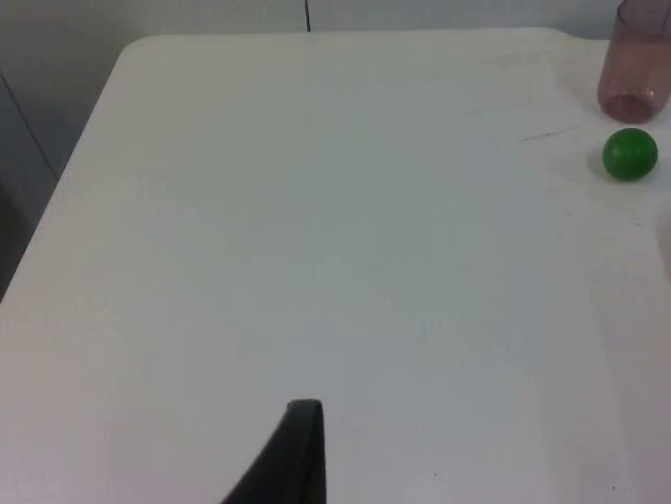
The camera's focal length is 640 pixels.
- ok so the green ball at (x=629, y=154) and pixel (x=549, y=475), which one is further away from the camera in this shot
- the green ball at (x=629, y=154)
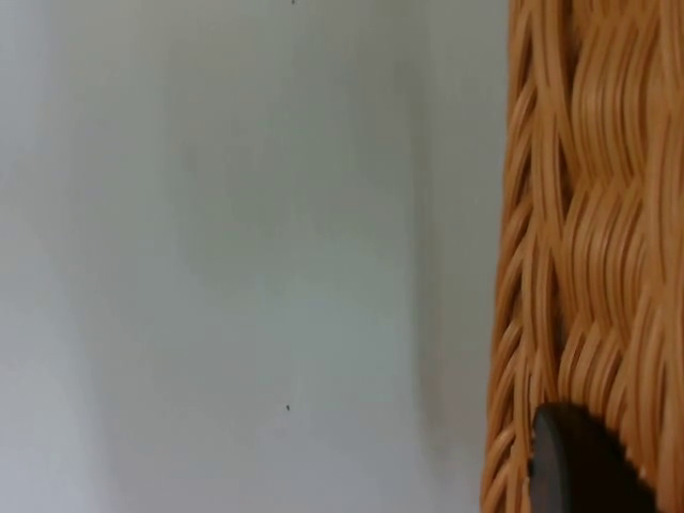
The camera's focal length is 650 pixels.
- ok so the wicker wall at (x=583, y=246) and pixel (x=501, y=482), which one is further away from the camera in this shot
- pixel (x=501, y=482)
